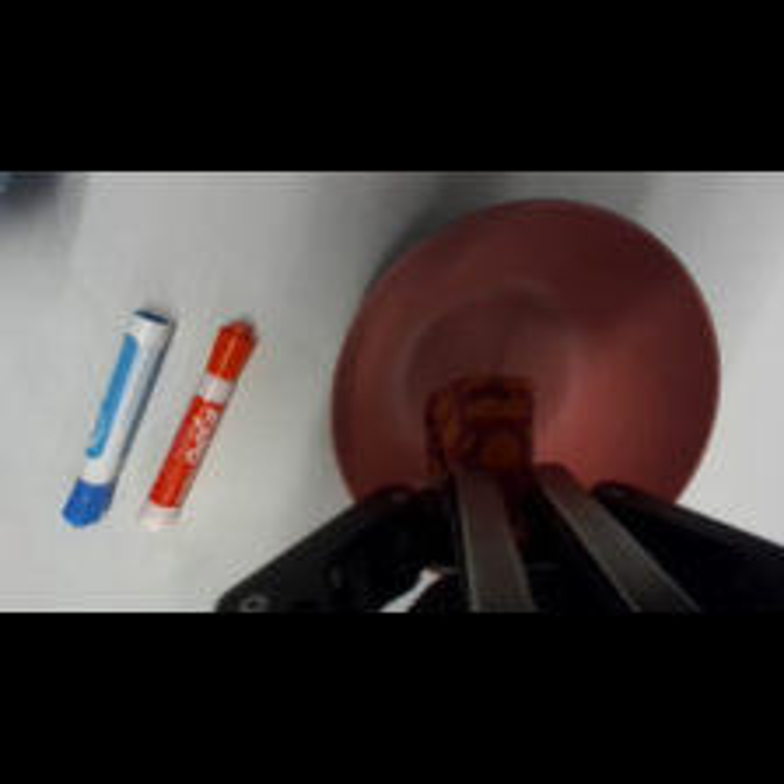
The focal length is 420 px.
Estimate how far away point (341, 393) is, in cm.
18.4
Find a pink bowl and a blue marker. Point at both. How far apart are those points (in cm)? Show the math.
Pink bowl: pixel (614, 337), depth ~ 23.0 cm
Blue marker: pixel (148, 337), depth ~ 20.9 cm
Difference in the image plane ~ 24.0 cm
Depth difference = 23.0 - 20.9 = 2.1 cm
Straight-line distance = sqrt(difference in the image plane**2 + depth difference**2) = sqrt(24.0**2 + 2.1**2) = 24.1 cm
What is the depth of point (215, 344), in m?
0.216
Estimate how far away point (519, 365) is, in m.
0.242
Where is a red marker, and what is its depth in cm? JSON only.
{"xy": [236, 344], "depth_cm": 21.4}
